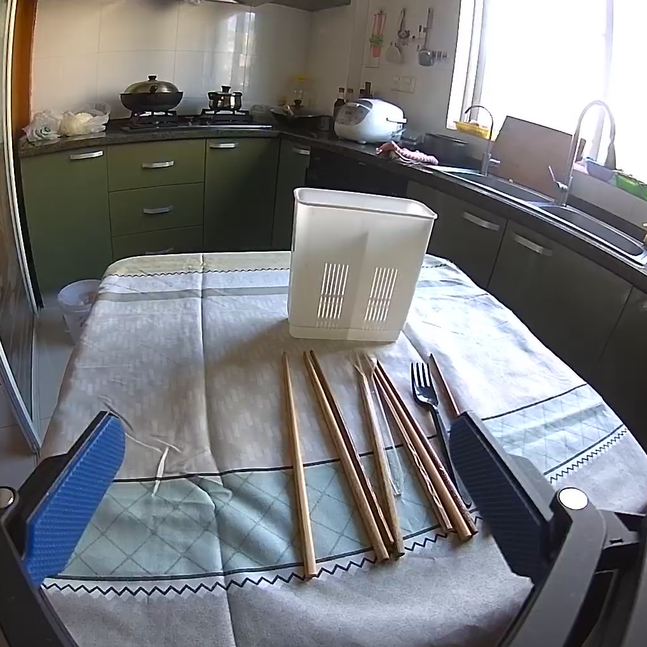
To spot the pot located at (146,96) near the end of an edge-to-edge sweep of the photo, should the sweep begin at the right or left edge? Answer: right
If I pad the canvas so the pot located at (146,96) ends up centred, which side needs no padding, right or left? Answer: right
